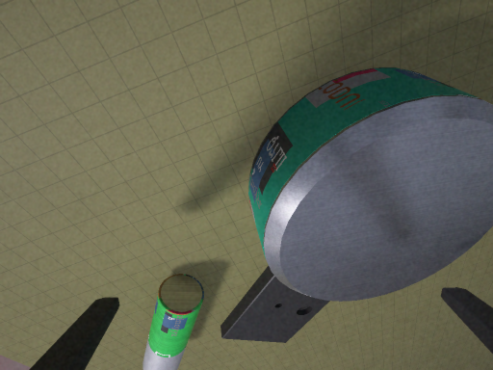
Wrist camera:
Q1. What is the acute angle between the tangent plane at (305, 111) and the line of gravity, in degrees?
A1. 0°

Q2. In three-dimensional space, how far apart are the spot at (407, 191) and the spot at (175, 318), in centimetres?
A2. 10.5 centimetres

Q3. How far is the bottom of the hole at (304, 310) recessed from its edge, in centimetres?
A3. 0.3 centimetres

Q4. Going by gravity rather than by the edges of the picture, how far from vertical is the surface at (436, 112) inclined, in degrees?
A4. 45°

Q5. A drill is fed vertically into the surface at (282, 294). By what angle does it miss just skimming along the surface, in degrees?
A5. 90°

